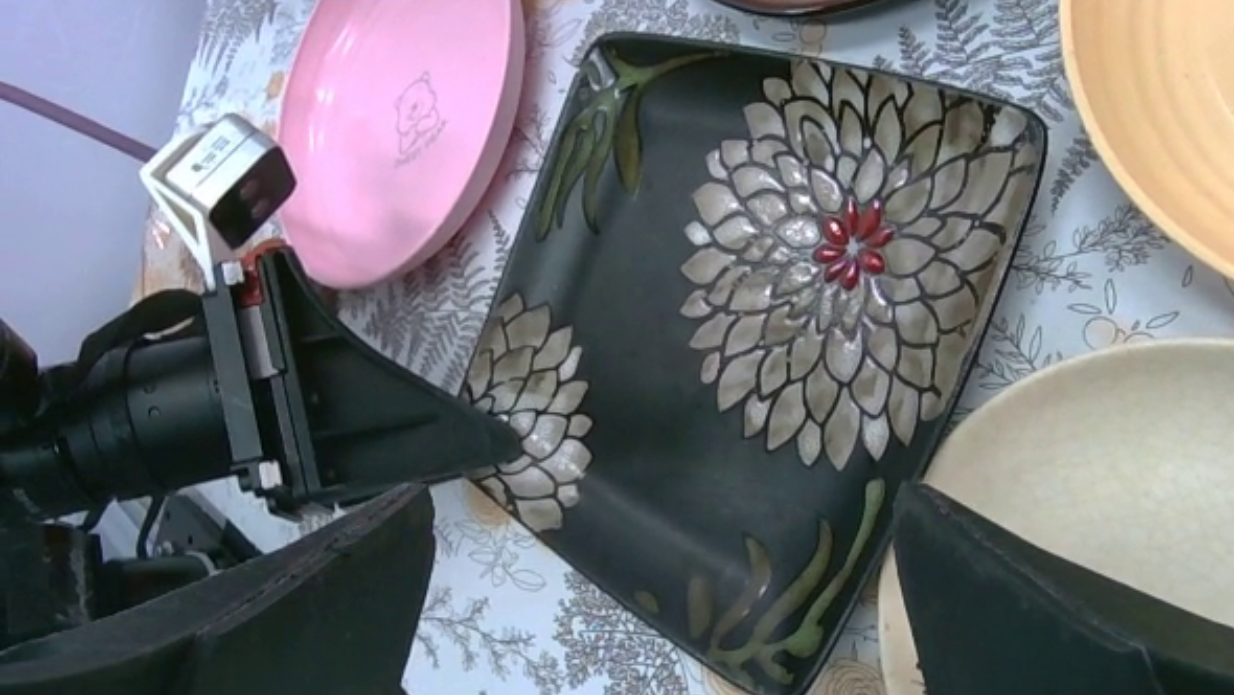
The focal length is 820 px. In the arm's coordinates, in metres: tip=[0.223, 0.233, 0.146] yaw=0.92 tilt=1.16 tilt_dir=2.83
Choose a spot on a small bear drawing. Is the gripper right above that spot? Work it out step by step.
Small bear drawing: at (415, 105)
Going straight down, the gripper lands at: (926, 520)
Error right in the image ≈ -0.257 m
Error up in the image ≈ 0.219 m
Image right, in the arm's axes = (cos(yaw), sin(yaw)) = (cos(0.92), sin(0.92)) = (0.606, 0.796)
Image up, in the arm's axes = (-sin(yaw), cos(yaw)) = (-0.796, 0.606)
Move = error right × image right + error up × image up = -0.257 × (0.606, 0.796) + 0.219 × (-0.796, 0.606) = (-0.330, -0.072) m
Goal = tip + move = (0.223, 0.233) + (-0.330, -0.072) = (-0.107, 0.161) m
Length of the move = √((-0.330)² + (-0.072)²) = 0.338 m
Lined up (within 0.02 m)? 0.338 ≥ 0.02, so no
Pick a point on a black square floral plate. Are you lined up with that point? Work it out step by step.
Black square floral plate: at (764, 252)
Going straight down, the gripper lands at: (926, 520)
Error right in the image ≈ -0.048 m
Error up in the image ≈ 0.093 m
Image right, in the arm's axes = (cos(yaw), sin(yaw)) = (cos(0.92), sin(0.92)) = (0.606, 0.796)
Image up, in the arm's axes = (-sin(yaw), cos(yaw)) = (-0.796, 0.606)
Move = error right × image right + error up × image up = -0.048 × (0.606, 0.796) + 0.093 × (-0.796, 0.606) = (-0.103, 0.018) m
Goal = tip + move = (0.223, 0.233) + (-0.103, 0.018) = (0.120, 0.251) m
Length of the move = √((-0.103)² + 0.018²) = 0.105 m
Lined up (within 0.02 m)? 0.105 ≥ 0.02, so no
